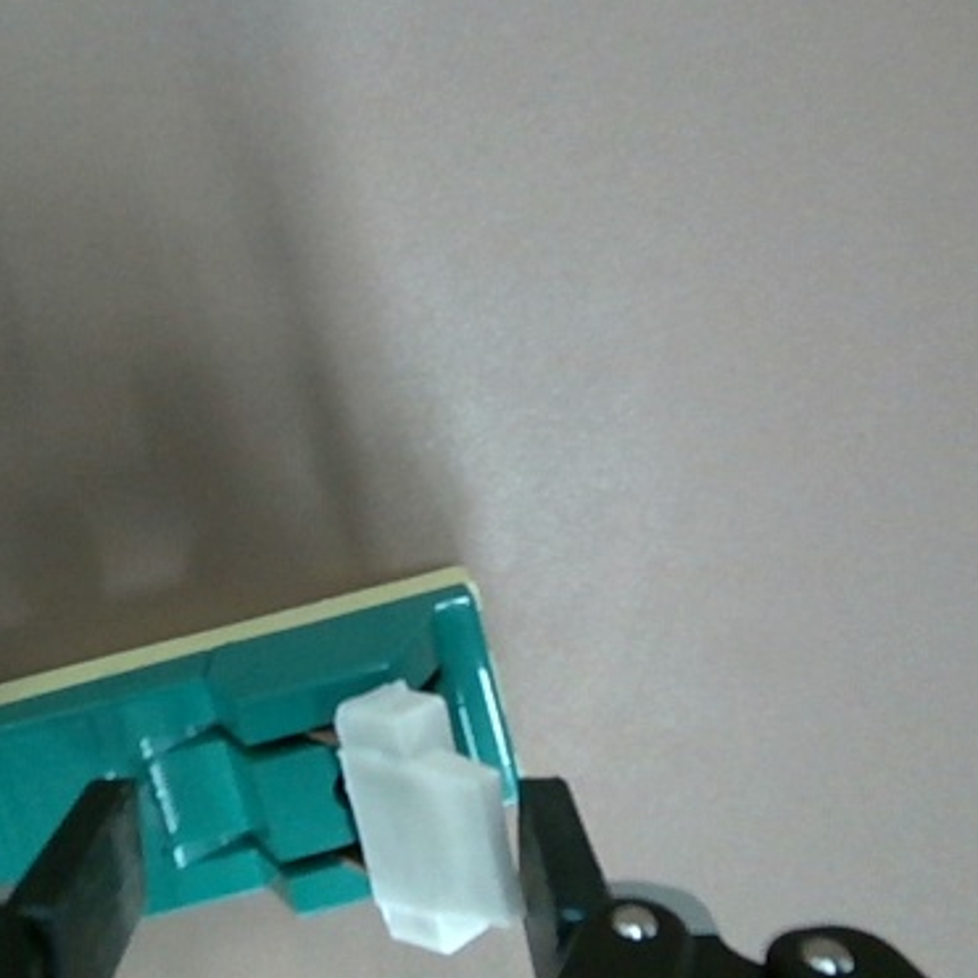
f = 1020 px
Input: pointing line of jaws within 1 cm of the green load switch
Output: No.
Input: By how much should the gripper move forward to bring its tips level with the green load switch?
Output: About 2.5 cm.
